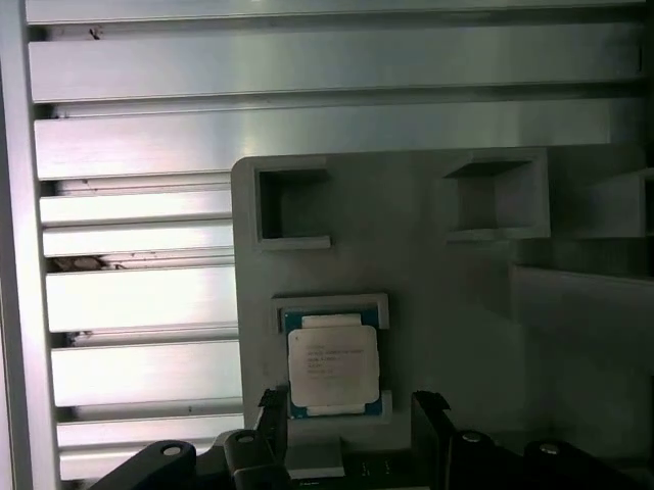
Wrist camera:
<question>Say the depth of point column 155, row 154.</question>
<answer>Close to 209 mm.</answer>
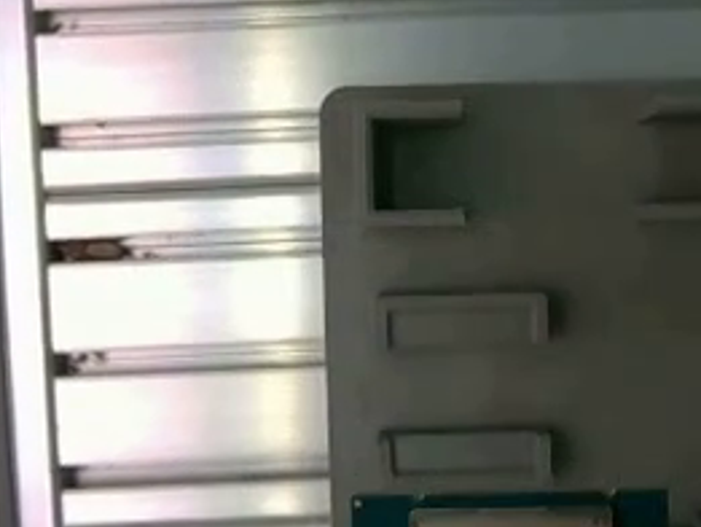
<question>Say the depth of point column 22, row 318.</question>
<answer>Close to 377 mm.</answer>
